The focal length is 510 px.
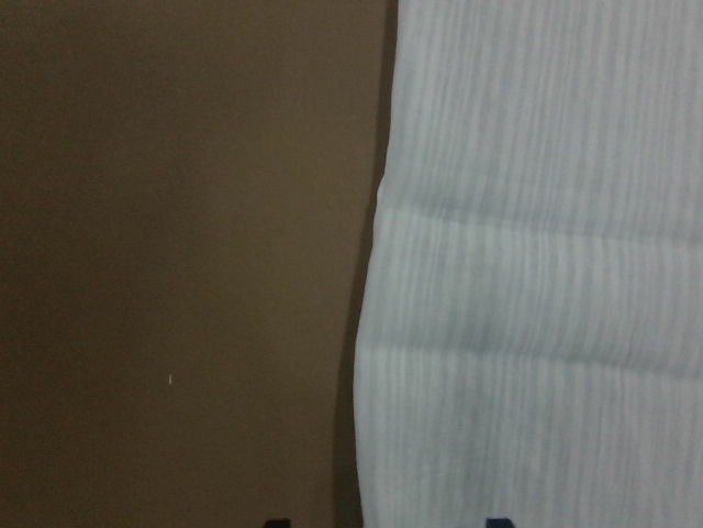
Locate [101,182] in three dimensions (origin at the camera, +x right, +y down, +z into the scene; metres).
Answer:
(-0.081, -0.028, 0.166)

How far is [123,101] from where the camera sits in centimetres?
16.9

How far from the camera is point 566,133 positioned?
0.547 ft

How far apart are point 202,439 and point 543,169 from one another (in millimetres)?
137

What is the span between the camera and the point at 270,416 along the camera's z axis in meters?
0.16

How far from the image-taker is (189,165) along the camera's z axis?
0.17 meters

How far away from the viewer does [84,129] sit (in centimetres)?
16.8

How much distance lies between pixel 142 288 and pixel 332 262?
2.40 inches

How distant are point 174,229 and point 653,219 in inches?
6.06

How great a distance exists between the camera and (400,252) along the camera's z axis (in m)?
0.16

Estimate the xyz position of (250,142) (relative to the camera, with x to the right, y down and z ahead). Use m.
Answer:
(-0.033, -0.041, 0.167)

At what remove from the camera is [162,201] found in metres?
0.17

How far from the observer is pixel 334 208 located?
16.5 cm

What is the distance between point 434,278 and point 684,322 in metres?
0.08

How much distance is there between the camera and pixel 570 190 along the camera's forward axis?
0.540 ft

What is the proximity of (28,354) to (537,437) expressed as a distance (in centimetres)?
16.1

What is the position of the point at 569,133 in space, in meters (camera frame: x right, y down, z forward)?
(0.071, -0.044, 0.167)
